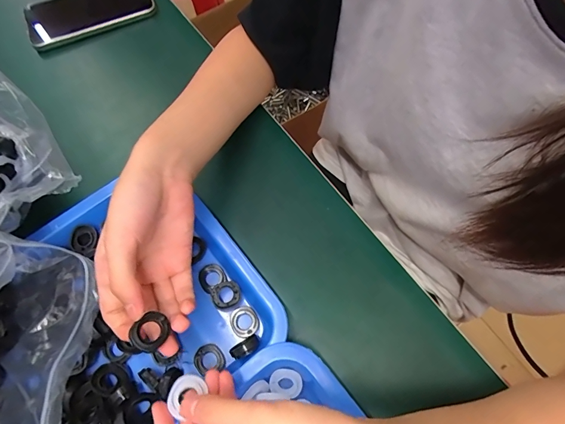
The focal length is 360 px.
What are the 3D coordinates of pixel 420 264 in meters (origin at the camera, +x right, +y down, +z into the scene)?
(0.187, 0.071, 0.487)

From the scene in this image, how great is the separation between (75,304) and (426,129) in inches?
13.12

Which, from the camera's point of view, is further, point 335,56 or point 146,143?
point 335,56

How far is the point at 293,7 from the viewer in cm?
32.2

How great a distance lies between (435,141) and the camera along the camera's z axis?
30.3 cm

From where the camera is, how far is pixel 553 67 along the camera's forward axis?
19.3cm

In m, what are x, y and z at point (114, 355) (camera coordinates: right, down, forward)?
(-0.147, 0.125, 0.315)

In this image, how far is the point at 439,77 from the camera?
10.34 inches

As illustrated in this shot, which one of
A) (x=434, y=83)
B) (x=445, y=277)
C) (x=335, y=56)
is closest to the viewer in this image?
(x=434, y=83)

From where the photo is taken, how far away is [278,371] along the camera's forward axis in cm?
29.8

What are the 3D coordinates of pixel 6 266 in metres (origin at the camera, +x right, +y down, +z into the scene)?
(-0.211, 0.042, 0.276)

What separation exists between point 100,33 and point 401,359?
512 millimetres

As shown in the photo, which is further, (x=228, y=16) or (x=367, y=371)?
(x=228, y=16)

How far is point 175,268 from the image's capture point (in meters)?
0.287

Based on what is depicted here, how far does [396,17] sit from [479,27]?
0.254 feet

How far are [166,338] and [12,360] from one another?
16.6 cm

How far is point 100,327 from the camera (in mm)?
307

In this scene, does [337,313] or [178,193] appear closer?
[178,193]

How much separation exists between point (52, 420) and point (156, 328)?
0.281 feet

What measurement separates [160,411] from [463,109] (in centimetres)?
29.5

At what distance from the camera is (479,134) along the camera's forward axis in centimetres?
26.4

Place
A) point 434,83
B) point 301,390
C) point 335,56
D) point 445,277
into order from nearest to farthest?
point 434,83 → point 301,390 → point 335,56 → point 445,277

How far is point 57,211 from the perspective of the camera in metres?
0.339
